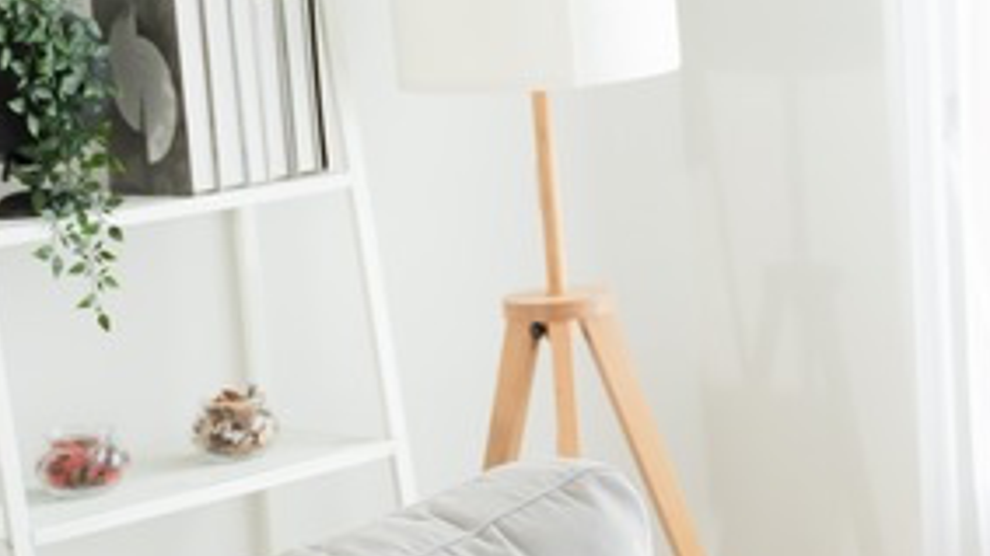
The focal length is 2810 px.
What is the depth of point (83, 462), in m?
3.527
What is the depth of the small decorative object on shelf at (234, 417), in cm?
371.1
